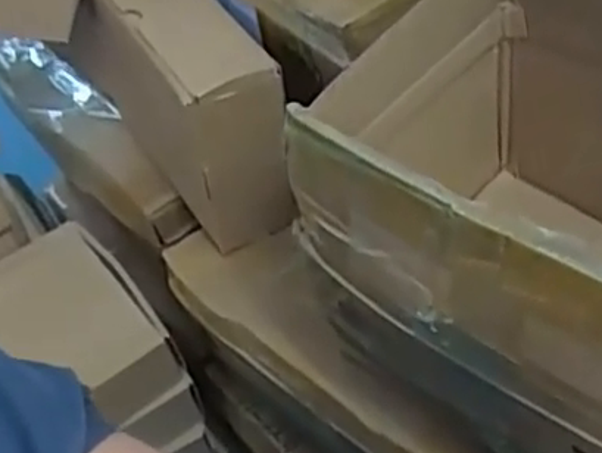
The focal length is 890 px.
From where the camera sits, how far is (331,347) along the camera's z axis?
0.728 meters

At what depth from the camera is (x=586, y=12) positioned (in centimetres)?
58.2

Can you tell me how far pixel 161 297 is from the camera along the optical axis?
99.8 cm

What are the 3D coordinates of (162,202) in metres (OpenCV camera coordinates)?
(-0.119, -0.021, 0.828)

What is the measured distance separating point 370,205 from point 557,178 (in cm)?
32.1

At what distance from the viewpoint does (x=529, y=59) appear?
660 millimetres

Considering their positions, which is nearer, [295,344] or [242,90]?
[242,90]

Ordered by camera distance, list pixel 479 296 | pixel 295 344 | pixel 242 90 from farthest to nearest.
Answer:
pixel 295 344 > pixel 242 90 > pixel 479 296

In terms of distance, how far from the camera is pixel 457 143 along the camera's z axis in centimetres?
74.9

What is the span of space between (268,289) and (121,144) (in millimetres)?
271

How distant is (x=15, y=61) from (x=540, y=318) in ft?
2.396

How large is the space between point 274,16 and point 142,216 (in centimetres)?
23.7

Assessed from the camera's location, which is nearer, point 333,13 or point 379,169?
point 379,169

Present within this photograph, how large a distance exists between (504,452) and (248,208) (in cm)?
31.2

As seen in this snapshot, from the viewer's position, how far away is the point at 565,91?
66.7 cm

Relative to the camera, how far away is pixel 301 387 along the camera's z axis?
729mm

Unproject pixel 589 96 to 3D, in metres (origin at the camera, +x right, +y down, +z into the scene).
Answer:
(0.218, -0.099, 0.656)

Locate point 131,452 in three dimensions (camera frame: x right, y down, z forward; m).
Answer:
(-0.064, 0.088, 0.361)

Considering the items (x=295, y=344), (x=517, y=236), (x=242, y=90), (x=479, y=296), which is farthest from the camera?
(x=295, y=344)

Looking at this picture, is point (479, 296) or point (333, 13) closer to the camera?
point (479, 296)

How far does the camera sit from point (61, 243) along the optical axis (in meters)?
0.904

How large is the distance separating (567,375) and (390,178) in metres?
0.137

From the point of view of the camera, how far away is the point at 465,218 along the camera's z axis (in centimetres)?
43.3
